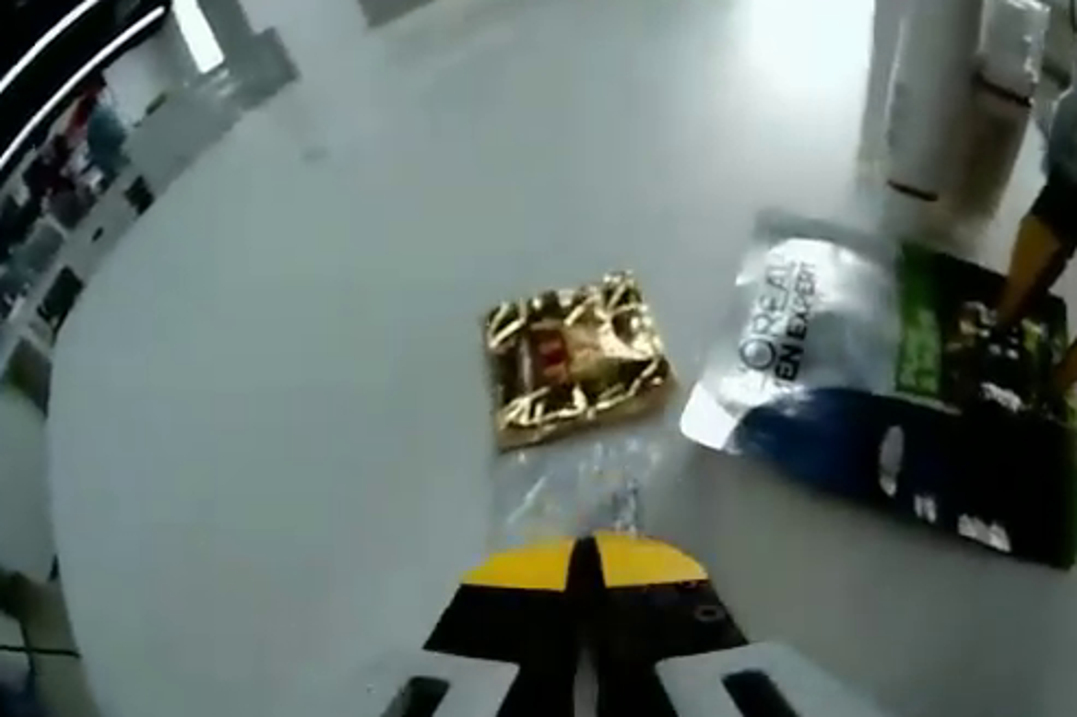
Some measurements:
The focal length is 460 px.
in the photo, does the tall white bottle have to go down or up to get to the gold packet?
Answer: down
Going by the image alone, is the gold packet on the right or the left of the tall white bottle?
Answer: left
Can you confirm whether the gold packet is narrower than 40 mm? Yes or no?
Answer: no
